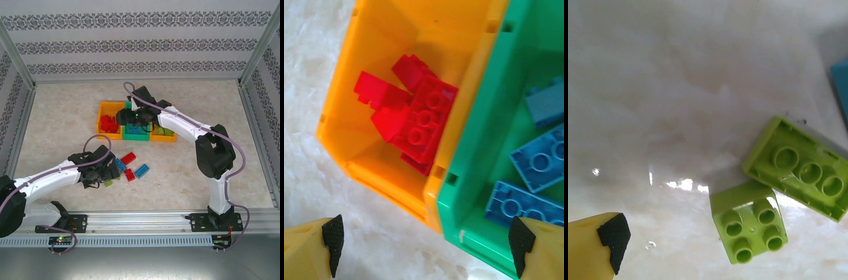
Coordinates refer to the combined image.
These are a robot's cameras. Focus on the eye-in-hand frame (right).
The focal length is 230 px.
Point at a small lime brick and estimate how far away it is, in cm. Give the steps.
Pixel: (750, 225)
Edge pixels: (736, 186), (761, 253)
Size in the image = √((761 − 736)² + (253 − 186)²) = 72 px
Actual size ≈ 3.5 cm
Distance = focal length × actual size ÷ size in the image = 230 × 3.5 ÷ 72 = 11.2 cm
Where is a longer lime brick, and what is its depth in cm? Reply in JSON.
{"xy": [805, 168], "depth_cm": 12.1}
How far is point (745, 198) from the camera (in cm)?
11.3
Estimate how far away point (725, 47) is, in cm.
10.6
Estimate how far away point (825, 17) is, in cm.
11.0
